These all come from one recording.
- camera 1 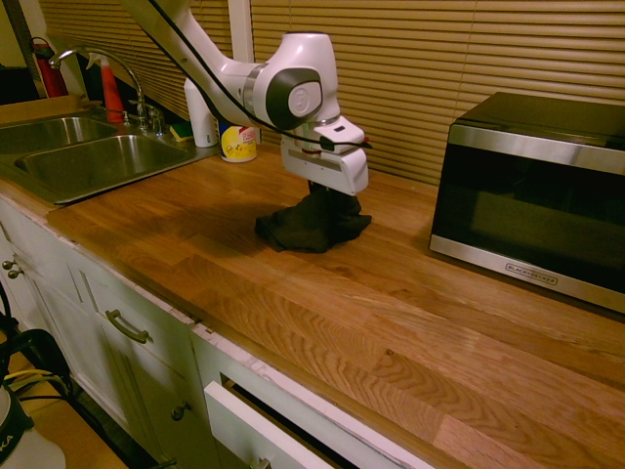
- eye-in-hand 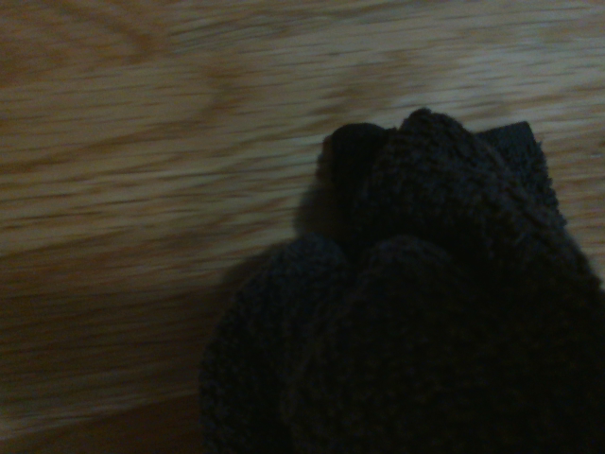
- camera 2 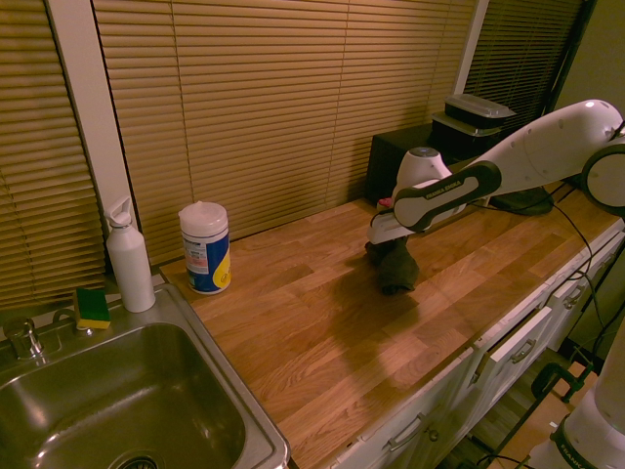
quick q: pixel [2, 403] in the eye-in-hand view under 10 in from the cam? Yes
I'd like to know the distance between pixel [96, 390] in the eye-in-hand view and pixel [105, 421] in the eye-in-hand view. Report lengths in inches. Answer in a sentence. The actual distance between pixel [96, 390] in the eye-in-hand view and pixel [105, 421] in the eye-in-hand view is close to 0.3 in.
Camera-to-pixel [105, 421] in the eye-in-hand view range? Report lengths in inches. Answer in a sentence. The range from the camera to pixel [105, 421] in the eye-in-hand view is 5.8 in.
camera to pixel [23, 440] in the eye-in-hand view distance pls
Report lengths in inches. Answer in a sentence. The range from the camera to pixel [23, 440] in the eye-in-hand view is 5.8 in.
